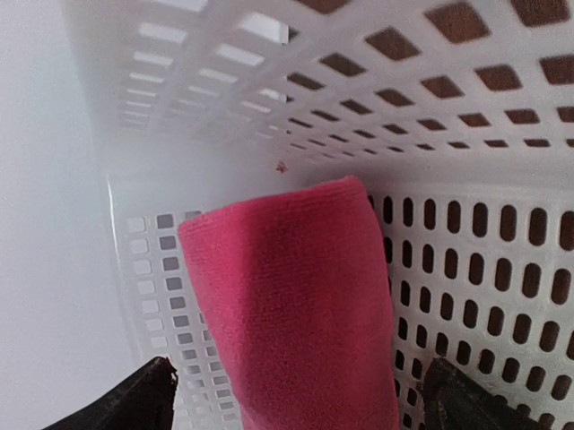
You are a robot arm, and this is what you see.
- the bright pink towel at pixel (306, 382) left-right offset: Right: 0.3cm.
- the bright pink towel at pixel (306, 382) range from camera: 8.7cm.
